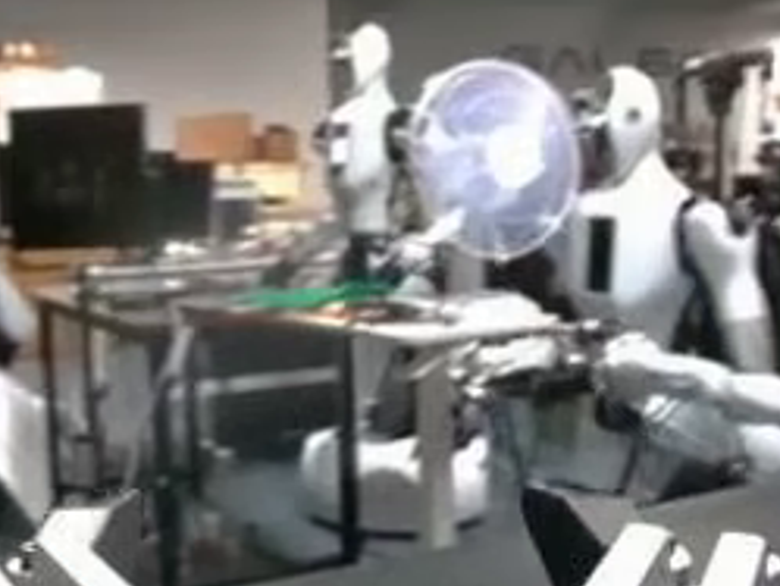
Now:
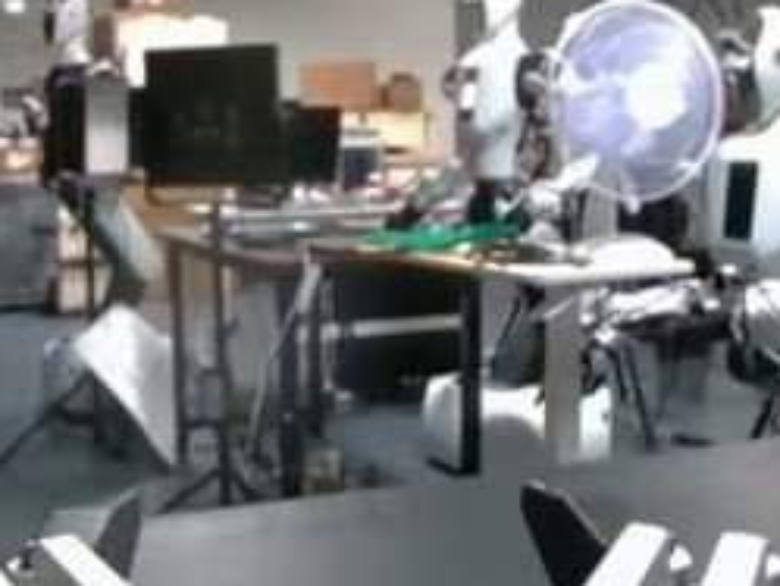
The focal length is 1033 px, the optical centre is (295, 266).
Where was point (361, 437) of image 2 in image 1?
[240, 496]
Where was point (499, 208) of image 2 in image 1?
[372, 262]
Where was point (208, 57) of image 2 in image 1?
[73, 118]
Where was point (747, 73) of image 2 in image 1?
[601, 132]
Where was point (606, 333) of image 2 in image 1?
[476, 387]
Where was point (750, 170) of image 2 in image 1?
[608, 225]
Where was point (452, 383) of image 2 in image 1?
[330, 438]
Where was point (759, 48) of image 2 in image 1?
[611, 108]
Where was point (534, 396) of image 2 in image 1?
[410, 449]
